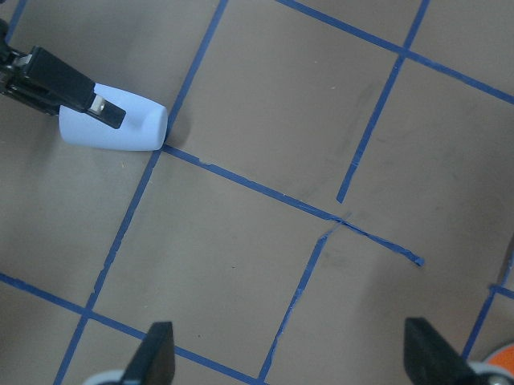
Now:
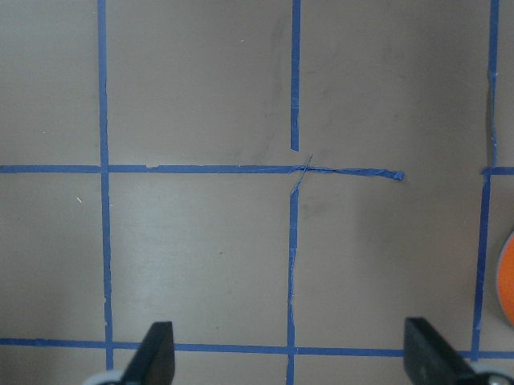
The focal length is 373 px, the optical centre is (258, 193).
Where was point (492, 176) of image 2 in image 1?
[496, 294]
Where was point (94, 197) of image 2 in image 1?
[137, 167]
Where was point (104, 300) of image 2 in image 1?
[102, 267]
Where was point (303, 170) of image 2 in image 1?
[339, 222]
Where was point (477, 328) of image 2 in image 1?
out of view
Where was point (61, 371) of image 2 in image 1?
[26, 320]
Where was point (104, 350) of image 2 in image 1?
[79, 315]
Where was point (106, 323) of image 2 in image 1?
[93, 291]
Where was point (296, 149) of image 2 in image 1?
[340, 201]
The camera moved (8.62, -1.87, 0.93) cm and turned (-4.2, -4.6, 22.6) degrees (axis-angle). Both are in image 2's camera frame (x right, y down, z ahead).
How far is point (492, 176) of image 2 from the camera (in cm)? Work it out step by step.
Match in image 1: (496, 294)
Lens distortion: small
Corrected for the turn = (496, 294) rotated by (4.2, 4.6, -22.6) degrees = (555, 161)
Shift in x = 555 - 492 = 63 px
Pixels from centre = 555 - 258 = 297 px
Depth = (focal length · move right - pixels from centre · move ahead) / shift = (373 · 8.62 - 297 · 0.93) / 63 = (3215.26 - 276.21) / 63 = 2939.05 / 63 = 46.7 cm
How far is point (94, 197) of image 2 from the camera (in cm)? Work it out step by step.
Match in image 1: (137, 167)
Lens distortion: small
Corrected for the turn = (137, 167) rotated by (4.2, 4.6, -22.6) degrees = (162, 183)
Shift in x = 162 - 94 = 68 px
Pixels from centre = 162 - 258 = -96 px
Depth = (focal length · move right - pixels from centre · move ahead) / shift = (373 · 8.62 - (-96) · 0.93) / 68 = (3215.26 - (-89.28)) / 68 = 3304.54 / 68 = 48.6 cm
